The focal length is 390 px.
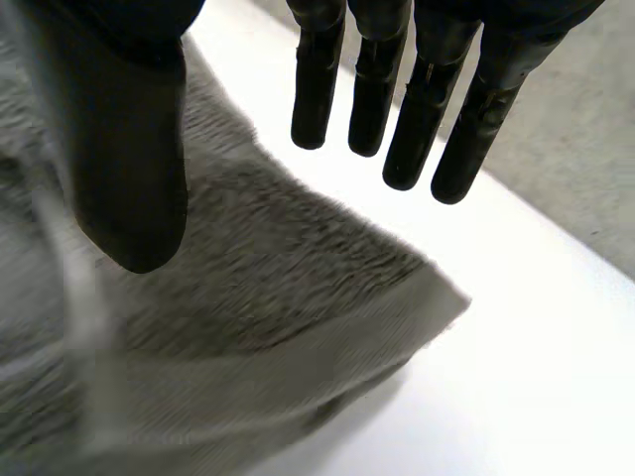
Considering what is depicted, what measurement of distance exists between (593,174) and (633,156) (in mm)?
41

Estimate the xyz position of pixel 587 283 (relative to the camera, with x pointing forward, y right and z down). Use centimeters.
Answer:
(38.8, 27.5, 4.9)

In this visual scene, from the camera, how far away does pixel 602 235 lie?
483 mm

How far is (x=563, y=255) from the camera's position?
1.374ft

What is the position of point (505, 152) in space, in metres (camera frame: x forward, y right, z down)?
(0.521, 0.257, -0.111)

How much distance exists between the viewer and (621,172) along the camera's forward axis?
0.456 metres

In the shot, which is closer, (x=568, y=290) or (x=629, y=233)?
(x=568, y=290)

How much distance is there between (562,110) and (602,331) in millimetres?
286

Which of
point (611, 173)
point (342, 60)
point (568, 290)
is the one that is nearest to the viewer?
point (568, 290)

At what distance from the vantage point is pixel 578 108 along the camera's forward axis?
1.518 feet

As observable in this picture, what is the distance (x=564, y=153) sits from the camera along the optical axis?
1.585 ft

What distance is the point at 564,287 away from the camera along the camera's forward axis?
35.4 centimetres

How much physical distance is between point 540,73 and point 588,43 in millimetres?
54

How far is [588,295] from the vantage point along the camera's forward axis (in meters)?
0.366

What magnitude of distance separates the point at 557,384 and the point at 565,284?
148 mm

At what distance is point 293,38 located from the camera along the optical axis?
0.605 m

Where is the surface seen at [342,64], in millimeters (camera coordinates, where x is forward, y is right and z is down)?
(617, 46, -269)

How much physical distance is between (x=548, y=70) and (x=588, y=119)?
0.076 m

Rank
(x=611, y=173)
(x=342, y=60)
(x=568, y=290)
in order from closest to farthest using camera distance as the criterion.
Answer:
(x=568, y=290) → (x=611, y=173) → (x=342, y=60)

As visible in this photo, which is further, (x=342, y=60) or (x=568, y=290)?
(x=342, y=60)

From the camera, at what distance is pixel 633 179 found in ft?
1.481

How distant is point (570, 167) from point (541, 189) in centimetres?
4.2

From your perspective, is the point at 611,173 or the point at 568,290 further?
the point at 611,173
